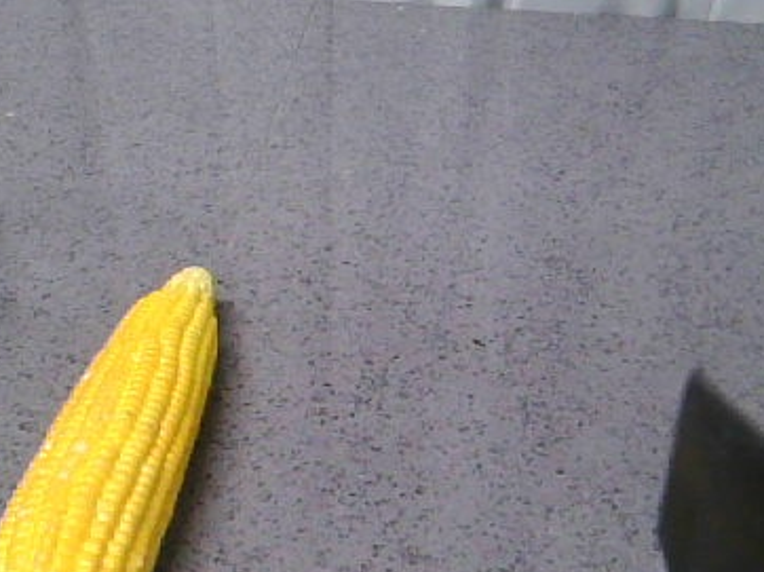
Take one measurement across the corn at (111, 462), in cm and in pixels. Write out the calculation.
Actual size ≈ 4.8 cm
Edges: (47, 434), (177, 491)
Size in pixels = √((177 - 47)² + (491 - 434)²) = 142 px
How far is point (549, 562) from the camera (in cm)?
36.4
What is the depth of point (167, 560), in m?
0.366
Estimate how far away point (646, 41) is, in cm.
69.7
